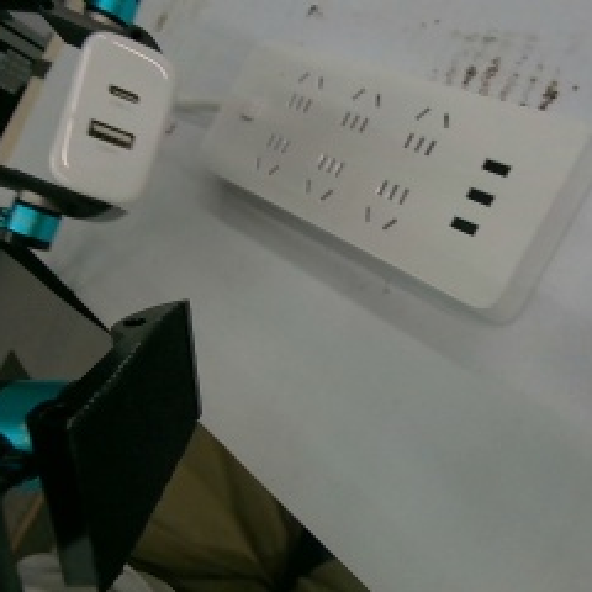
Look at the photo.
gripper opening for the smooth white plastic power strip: 8.4cm
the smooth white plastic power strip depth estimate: 24.4cm
